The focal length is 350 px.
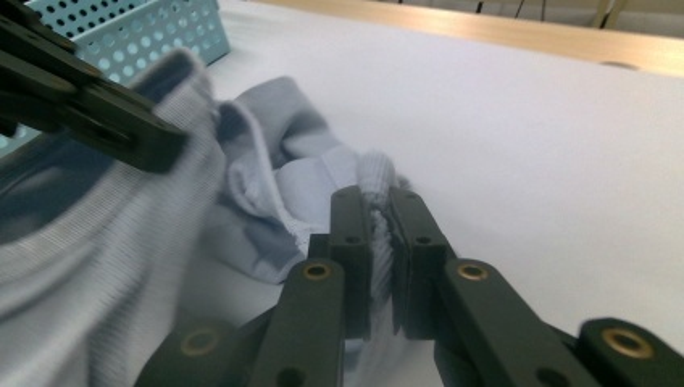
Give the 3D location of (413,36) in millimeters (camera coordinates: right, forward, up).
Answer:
(77, 372, 167)

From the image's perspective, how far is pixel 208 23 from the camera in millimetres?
384

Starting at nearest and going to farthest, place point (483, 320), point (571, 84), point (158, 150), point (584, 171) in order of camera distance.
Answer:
point (483, 320)
point (158, 150)
point (584, 171)
point (571, 84)

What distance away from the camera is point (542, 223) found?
204 mm

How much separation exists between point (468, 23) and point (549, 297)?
353 millimetres

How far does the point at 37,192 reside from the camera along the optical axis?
16.9 cm

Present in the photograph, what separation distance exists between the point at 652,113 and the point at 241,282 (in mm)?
303

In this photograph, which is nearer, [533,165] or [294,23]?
[533,165]

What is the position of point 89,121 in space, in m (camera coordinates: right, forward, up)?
(-0.084, 0.117, 0.024)

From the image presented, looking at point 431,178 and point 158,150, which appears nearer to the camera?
point 158,150

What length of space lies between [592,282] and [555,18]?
150.8 cm

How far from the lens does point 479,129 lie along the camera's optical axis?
263 millimetres

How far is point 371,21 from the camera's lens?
1.514 feet

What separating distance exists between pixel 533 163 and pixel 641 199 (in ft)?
0.199

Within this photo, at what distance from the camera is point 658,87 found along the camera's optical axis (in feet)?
0.858

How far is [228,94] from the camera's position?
1.173ft

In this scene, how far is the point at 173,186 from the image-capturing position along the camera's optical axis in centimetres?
14.5
